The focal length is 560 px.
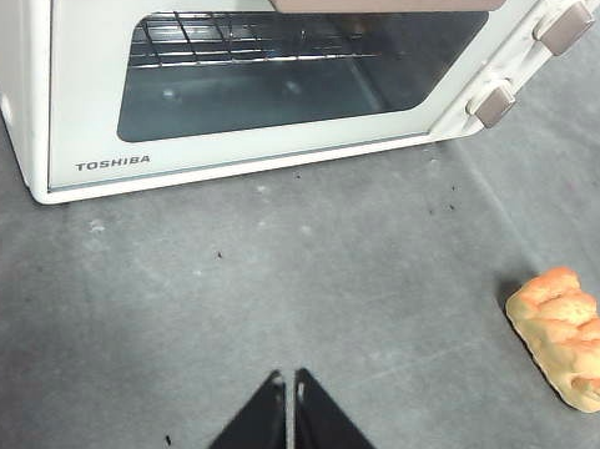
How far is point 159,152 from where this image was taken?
0.331 m

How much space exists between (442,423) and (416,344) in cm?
5.5

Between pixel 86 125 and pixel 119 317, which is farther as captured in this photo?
pixel 119 317

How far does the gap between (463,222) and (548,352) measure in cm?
12.6

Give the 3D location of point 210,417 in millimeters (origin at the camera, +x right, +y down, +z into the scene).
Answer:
(-51, 110, 317)

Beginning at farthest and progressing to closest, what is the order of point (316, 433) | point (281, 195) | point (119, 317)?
1. point (281, 195)
2. point (119, 317)
3. point (316, 433)

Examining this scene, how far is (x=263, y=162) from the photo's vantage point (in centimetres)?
39.0

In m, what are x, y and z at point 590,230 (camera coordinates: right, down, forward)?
(0.276, 0.006, 0.545)

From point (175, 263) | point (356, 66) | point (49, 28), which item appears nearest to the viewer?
point (49, 28)

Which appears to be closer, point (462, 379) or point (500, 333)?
point (462, 379)

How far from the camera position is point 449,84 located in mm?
424

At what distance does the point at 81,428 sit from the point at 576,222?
466 mm

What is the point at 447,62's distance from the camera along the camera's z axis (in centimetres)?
40.3

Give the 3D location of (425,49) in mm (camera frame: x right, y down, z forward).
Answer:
(90, -125, 413)

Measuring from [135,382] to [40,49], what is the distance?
0.584 feet

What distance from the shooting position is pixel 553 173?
57.3 cm

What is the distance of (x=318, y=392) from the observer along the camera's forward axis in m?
0.104

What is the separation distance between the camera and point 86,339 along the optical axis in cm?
31.5

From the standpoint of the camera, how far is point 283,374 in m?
0.349

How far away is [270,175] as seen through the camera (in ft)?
1.419

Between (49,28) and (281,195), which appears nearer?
(49,28)

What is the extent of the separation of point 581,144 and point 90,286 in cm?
52.9

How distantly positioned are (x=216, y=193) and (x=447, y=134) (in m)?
0.214
